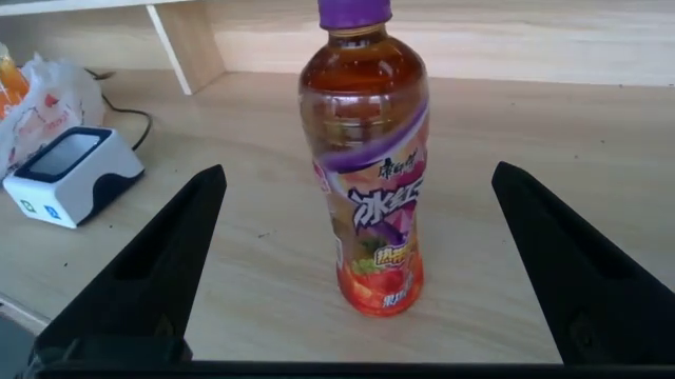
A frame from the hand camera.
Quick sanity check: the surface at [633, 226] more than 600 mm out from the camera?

Nope

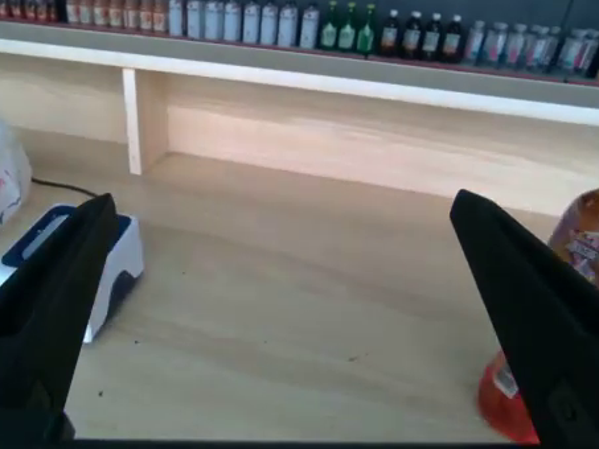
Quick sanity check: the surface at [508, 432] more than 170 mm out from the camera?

Yep

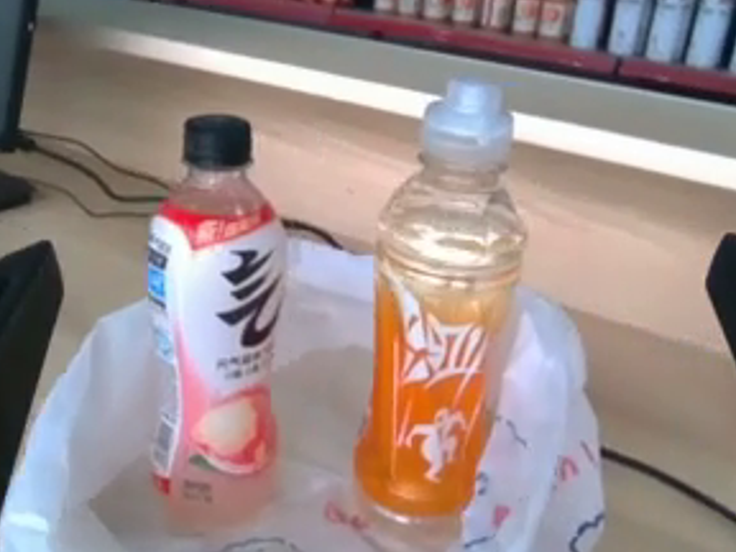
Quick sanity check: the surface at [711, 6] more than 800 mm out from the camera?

Yep

